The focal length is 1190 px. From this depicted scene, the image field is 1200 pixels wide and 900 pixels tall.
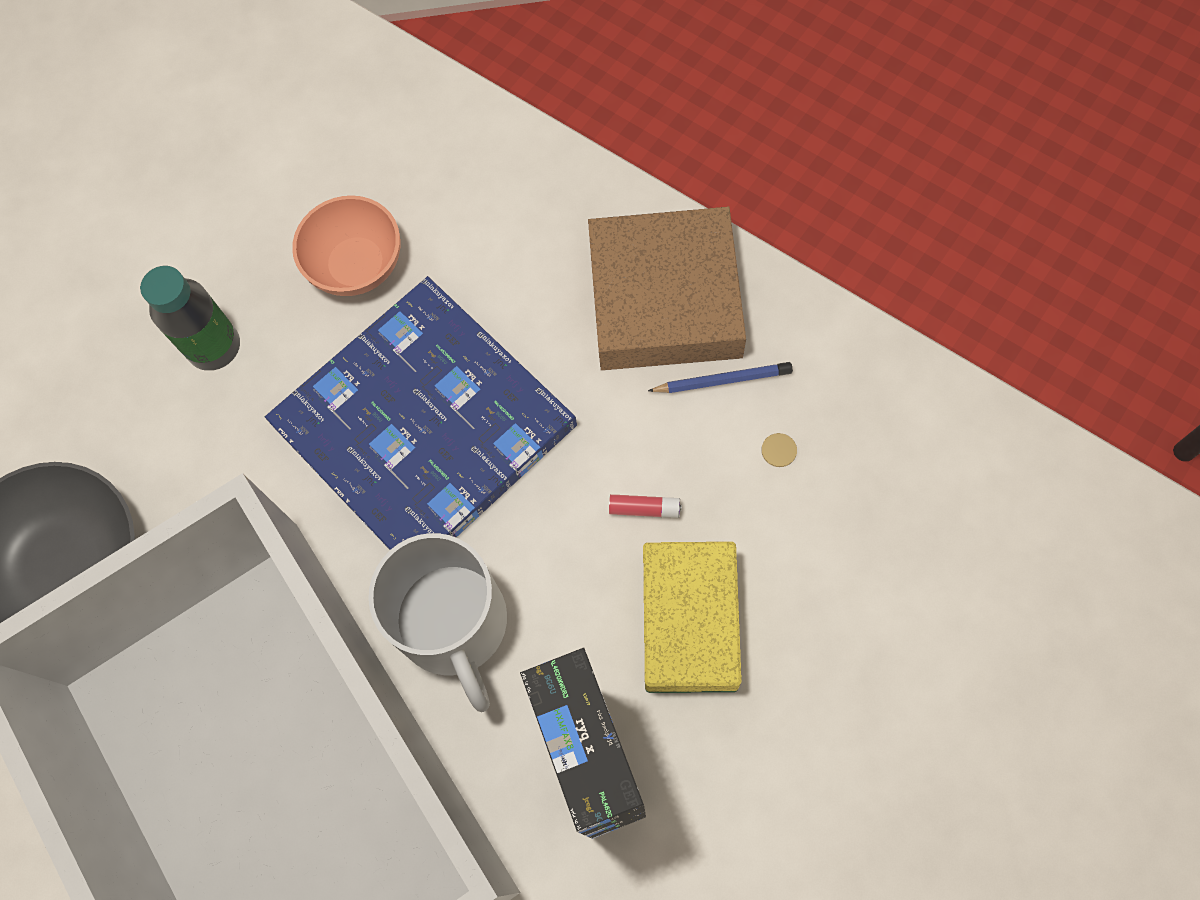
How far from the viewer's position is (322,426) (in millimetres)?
862

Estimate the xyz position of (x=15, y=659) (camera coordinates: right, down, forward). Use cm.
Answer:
(-36.6, 13.1, 74.6)

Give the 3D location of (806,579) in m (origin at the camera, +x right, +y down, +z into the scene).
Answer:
(0.144, 0.090, 0.831)

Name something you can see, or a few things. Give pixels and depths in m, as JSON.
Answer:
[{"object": "bottle", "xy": [190, 318], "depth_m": 0.834}, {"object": "battery", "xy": [644, 506], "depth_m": 0.839}]

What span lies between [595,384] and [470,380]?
9.3cm

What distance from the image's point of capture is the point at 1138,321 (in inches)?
64.35

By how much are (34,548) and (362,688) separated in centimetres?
32.0

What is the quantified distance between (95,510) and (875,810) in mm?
583

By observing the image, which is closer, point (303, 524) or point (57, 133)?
point (303, 524)

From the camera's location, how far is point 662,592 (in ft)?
2.614

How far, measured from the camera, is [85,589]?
2.382 feet

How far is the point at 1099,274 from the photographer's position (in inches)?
65.37

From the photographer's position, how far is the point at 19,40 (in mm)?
1013

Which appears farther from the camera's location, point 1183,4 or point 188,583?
point 1183,4

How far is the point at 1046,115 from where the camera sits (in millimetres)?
1749

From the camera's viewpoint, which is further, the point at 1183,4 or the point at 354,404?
the point at 1183,4

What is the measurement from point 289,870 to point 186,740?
114mm

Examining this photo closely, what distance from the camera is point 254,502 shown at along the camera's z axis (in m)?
0.740
